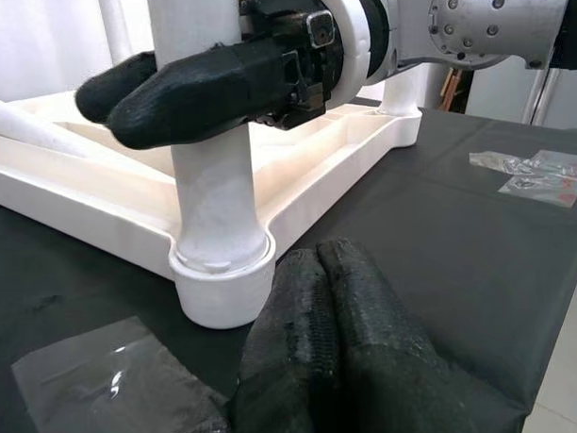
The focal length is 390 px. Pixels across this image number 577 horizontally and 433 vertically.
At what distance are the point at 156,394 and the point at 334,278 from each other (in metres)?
0.14

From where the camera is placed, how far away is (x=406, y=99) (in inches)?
18.21

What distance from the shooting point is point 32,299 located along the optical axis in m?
0.23

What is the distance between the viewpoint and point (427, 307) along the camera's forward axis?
231mm

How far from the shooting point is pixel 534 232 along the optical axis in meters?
0.31

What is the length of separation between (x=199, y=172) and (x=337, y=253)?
0.11 meters

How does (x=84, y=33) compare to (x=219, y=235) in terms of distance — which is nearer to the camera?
(x=219, y=235)

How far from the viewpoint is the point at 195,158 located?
0.17 metres

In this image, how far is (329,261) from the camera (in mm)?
81

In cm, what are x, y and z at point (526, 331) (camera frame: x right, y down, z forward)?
(13.4, 6.5, 21.3)

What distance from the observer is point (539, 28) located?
17.6cm

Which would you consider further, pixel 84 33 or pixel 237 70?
pixel 84 33

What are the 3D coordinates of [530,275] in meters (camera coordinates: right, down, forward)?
(0.165, 0.041, 0.257)

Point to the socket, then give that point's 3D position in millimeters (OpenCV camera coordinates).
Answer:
[221, 277], at (-33, 30, 190)

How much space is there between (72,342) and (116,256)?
0.240 feet

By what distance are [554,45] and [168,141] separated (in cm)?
18.5

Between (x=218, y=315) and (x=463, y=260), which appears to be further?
(x=463, y=260)

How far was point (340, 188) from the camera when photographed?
1.123 ft
